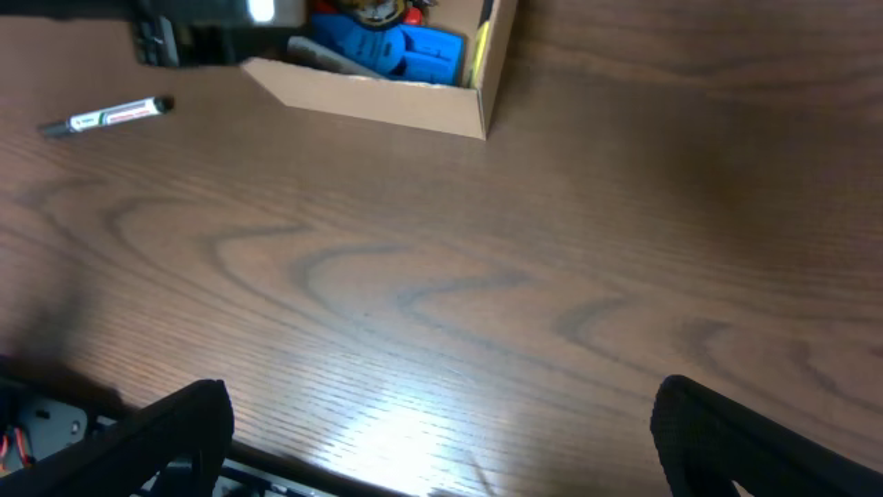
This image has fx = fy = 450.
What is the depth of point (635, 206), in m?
0.366
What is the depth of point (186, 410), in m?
0.082
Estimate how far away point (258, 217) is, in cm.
41.2
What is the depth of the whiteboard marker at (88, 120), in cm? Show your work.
Real size: about 13.8 cm
Endpoints: (40, 131), (173, 102)
Size in the image = sqrt((173 - 40)^2 + (131 - 102)^2) = 136 px
Distance = focal length * real size / size in the image = 450 * 13.8 / 136 = 45.7 cm
